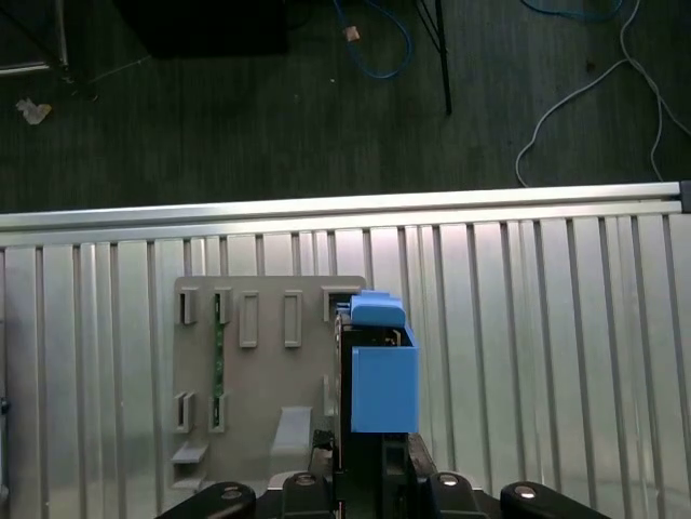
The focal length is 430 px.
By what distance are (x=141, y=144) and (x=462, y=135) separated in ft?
3.265

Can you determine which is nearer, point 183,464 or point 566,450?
point 183,464

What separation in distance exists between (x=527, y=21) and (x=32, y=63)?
58.38 inches

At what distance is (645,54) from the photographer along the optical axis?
1429mm

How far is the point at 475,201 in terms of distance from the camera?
48.7 centimetres

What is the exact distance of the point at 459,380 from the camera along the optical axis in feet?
1.565

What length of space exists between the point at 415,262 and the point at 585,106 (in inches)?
50.34

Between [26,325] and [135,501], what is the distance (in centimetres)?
22.0

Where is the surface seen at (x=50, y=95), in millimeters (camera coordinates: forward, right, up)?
(1279, -896, 512)

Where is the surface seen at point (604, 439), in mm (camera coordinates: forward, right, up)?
(482, 295, -199)

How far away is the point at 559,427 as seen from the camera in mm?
480

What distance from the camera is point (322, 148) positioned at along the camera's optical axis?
1.319 meters

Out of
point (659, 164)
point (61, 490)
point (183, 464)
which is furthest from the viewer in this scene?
point (659, 164)

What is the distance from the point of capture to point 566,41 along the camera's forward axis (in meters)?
1.410

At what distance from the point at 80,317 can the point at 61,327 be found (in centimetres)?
2.3

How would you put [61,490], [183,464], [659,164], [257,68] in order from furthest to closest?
[659,164] → [257,68] → [61,490] → [183,464]

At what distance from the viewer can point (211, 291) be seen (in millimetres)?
438

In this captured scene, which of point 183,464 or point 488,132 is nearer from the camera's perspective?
point 183,464

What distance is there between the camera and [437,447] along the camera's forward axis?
47.2 cm

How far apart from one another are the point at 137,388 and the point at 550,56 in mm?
1545

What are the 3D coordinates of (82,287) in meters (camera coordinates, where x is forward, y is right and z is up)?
(0.458, -0.285, -0.024)

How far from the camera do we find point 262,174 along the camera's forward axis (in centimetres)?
130.1

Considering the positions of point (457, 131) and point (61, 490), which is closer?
point (61, 490)
